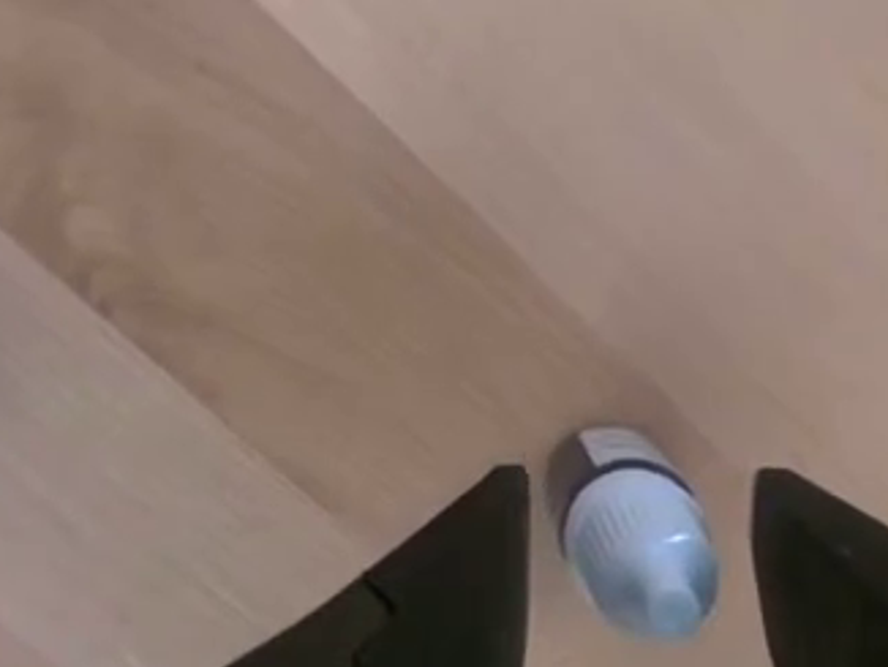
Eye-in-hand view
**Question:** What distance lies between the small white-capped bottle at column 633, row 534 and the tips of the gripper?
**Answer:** 0.5 cm

